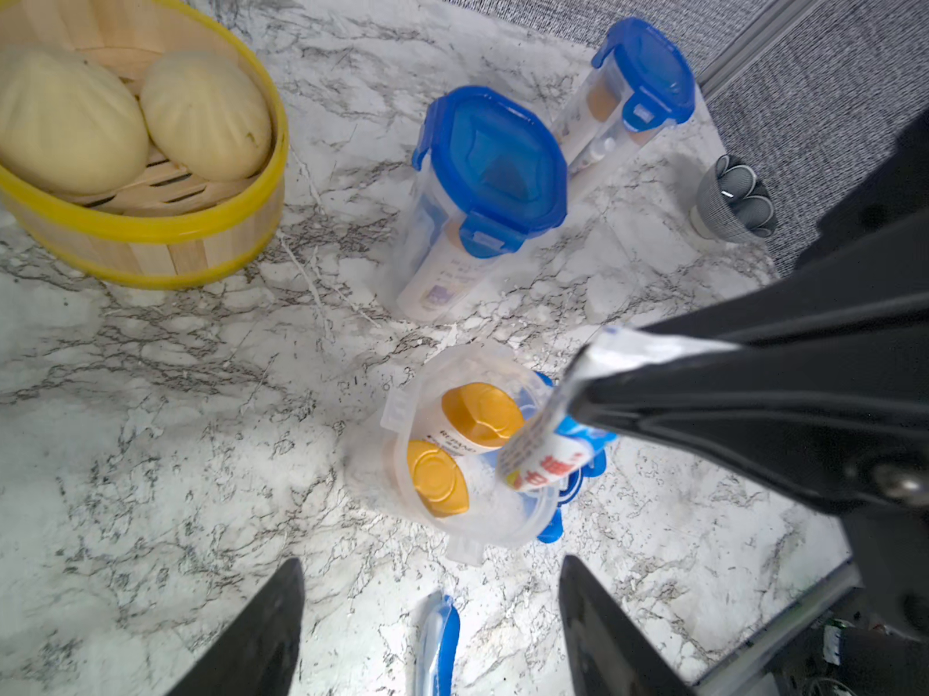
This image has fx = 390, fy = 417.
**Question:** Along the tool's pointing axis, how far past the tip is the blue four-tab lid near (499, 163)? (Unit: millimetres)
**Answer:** I'd say 162 mm.

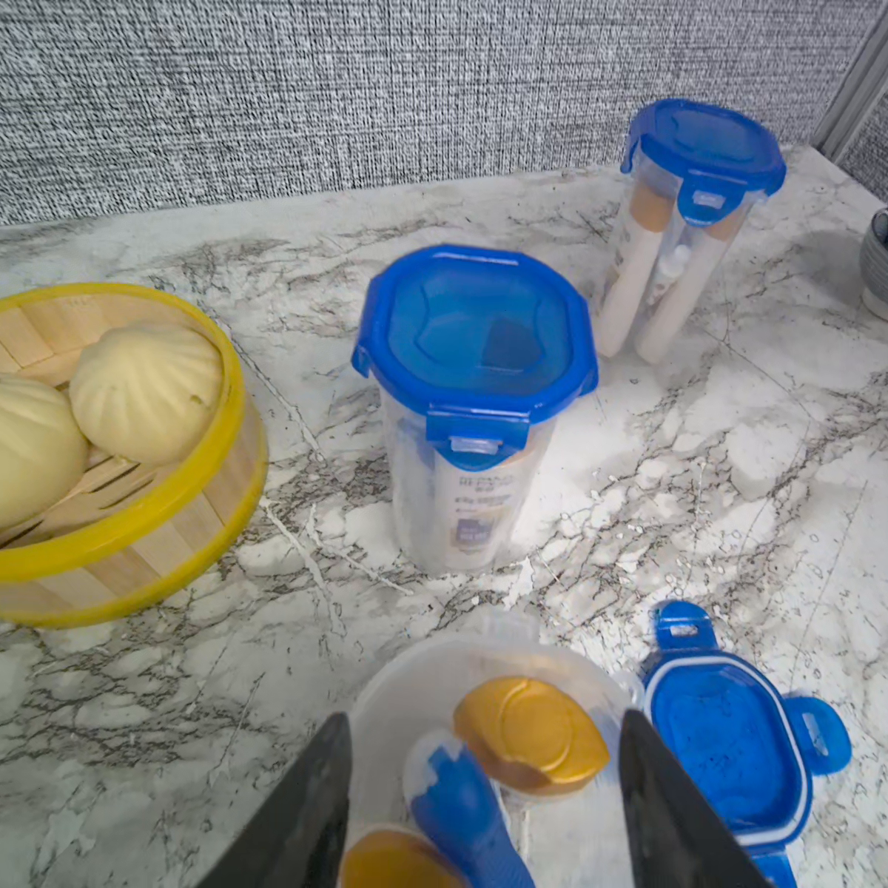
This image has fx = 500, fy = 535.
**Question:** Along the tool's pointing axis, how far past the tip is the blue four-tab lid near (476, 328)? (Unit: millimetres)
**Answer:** I'd say 112 mm.

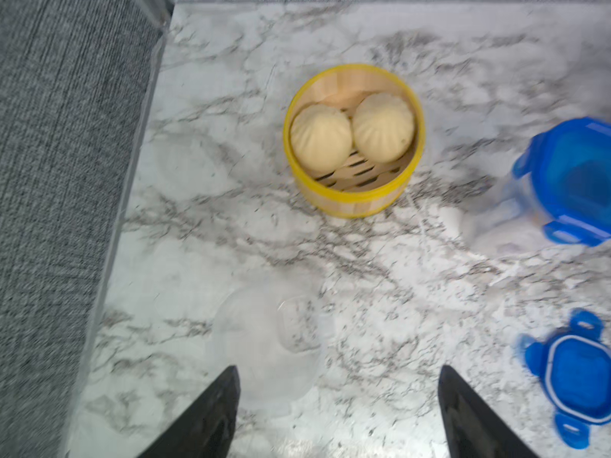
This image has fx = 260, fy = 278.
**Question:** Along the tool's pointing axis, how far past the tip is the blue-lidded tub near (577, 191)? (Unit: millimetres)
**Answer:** I'd say 108 mm.

